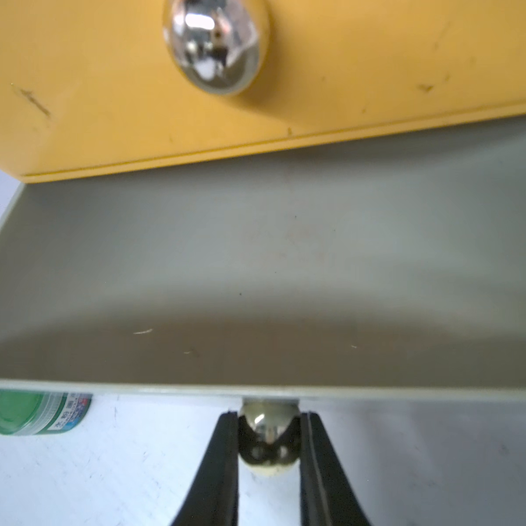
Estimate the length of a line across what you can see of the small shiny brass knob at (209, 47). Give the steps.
True span ≈ 2.1 cm
Opposite edges: (168, 47), (267, 47)
Span in the image = 267 - 168 = 99 px
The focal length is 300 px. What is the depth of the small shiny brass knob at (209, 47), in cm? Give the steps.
Distance from the camera = focal length * true span / span in the image = 300 * 2.1 / 99 = 6.4 cm
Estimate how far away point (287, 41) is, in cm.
6.9
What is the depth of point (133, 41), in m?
0.07
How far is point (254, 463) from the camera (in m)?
0.09
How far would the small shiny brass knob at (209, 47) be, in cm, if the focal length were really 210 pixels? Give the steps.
Distance from the camera = focal length * true span / span in the image = 210 * 2.1 / 99 = 4.5 cm
